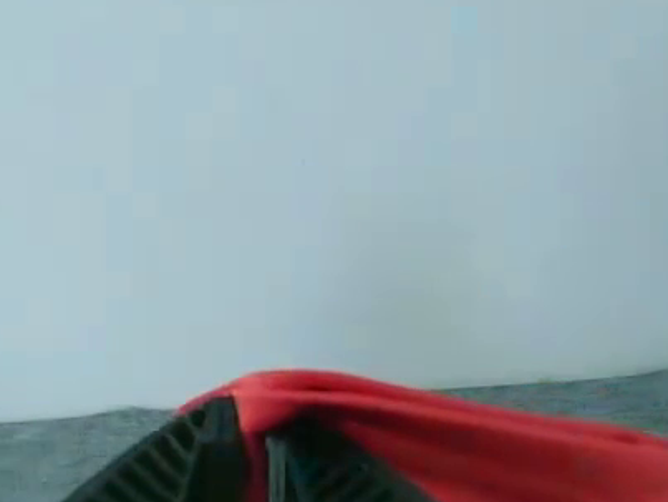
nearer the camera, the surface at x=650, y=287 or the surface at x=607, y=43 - The surface at x=607, y=43.
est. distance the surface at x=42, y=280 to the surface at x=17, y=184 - 7.0cm.
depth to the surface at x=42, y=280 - 50.0cm.
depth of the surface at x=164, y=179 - 47.5cm.
